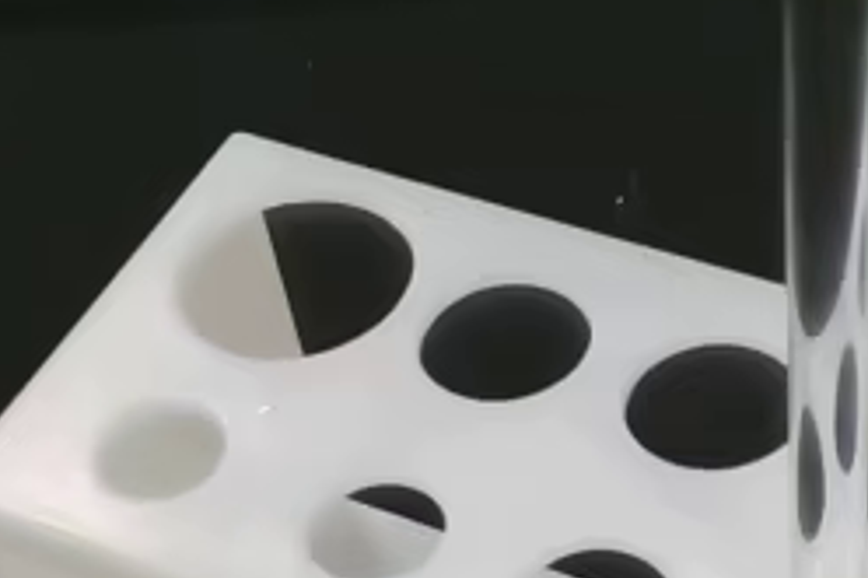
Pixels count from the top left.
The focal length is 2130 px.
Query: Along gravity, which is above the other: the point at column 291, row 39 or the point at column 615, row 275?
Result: The point at column 615, row 275
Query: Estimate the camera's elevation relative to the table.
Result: 11.0 inches
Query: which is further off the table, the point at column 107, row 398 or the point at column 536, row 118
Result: The point at column 107, row 398
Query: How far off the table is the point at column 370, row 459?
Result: 3.4 inches
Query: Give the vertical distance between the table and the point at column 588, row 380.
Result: 3.5 inches
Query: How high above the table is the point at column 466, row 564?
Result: 3.5 inches
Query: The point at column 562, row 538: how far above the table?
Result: 3.5 inches
